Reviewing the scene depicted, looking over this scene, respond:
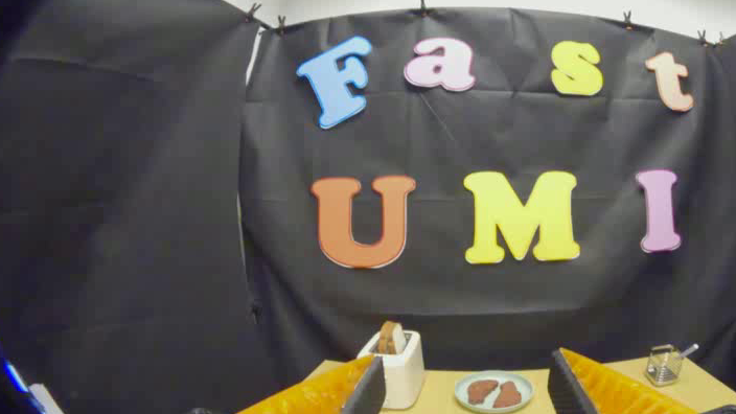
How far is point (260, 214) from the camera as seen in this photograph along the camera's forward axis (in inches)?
41.67

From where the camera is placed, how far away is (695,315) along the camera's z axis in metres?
0.675

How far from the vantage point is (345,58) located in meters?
1.103

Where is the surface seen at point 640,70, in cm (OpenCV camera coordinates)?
(88.2, -58.3, 81.5)

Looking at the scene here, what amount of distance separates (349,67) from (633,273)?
1186 mm

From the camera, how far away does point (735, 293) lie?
2.011ft

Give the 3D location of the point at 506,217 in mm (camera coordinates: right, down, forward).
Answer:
(386, 33, 903)

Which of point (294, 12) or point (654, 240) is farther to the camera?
point (294, 12)

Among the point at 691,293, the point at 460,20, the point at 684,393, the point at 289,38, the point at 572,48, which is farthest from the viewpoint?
the point at 289,38

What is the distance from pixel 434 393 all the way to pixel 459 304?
300 mm

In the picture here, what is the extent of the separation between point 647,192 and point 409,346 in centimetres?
86.7

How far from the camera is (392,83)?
103.9cm

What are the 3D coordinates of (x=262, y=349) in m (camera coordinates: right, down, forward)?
(-0.383, 0.522, 1.021)

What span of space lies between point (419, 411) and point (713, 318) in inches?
41.14

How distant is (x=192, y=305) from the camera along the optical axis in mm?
854

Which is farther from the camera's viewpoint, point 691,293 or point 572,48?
point 572,48

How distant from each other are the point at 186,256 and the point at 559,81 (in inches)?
49.94

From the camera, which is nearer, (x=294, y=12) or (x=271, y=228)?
(x=271, y=228)

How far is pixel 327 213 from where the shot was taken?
103.8cm

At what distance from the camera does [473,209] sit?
3.057 feet

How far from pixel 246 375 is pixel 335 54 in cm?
124.5

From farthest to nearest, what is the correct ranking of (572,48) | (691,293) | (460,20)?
1. (460,20)
2. (572,48)
3. (691,293)

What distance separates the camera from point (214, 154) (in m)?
0.983
